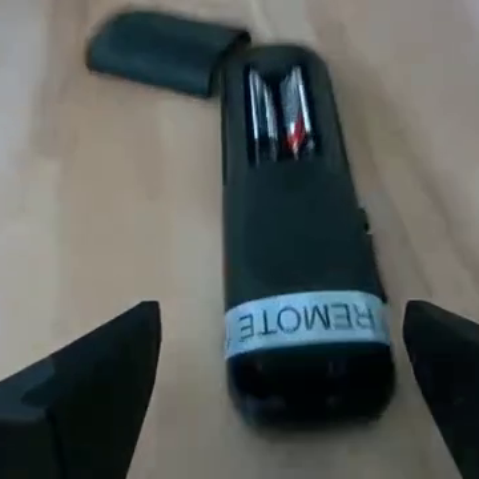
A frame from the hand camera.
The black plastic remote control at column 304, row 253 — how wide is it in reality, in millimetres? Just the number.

41

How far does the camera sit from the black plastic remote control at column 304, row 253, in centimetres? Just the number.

10.9

